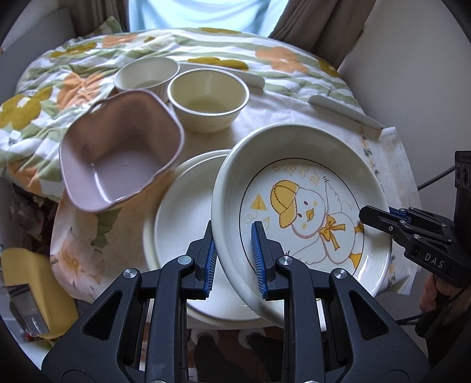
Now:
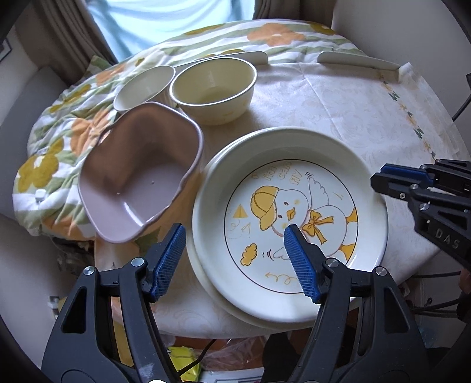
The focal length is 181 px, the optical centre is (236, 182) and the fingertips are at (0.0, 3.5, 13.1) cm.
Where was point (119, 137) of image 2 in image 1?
[110, 113]
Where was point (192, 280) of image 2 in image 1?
[140, 259]
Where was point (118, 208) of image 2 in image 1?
[89, 178]
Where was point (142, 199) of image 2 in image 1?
[113, 177]
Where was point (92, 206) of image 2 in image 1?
[68, 169]
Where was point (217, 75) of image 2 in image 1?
[213, 86]
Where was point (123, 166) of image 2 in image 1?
[104, 141]
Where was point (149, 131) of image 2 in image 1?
[137, 117]
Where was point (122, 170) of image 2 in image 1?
[102, 144]
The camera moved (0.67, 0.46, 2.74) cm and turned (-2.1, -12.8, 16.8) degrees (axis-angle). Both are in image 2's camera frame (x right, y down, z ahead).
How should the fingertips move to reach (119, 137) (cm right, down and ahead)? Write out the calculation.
Same point in image 1: (110, 113)
Lens distortion: too large to triangulate
Depth by eye ≈ 21.0 cm
Right of the camera ≈ -16.3 cm
Down from the camera ≈ -6.2 cm
From the fingertips = (right, down, depth) − fingertips = (-16.3, -6.2, 21.0) − (0.0, 3.5, 13.1) = (-16.3, -9.7, 7.9) cm
Would the fingertips close on that exact spot? no
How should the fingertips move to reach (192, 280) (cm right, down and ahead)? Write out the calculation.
Same point in image 1: (140, 259)
Lens distortion: too large to triangulate
Depth by eye ≈ 17.4 cm
Right of the camera ≈ -4.8 cm
Down from the camera ≈ 10.8 cm
From the fingertips = (right, down, depth) − fingertips = (-4.8, 10.8, 17.4) − (0.0, 3.5, 13.1) = (-4.8, 7.3, 4.3) cm
Would the fingertips close on that exact spot? no
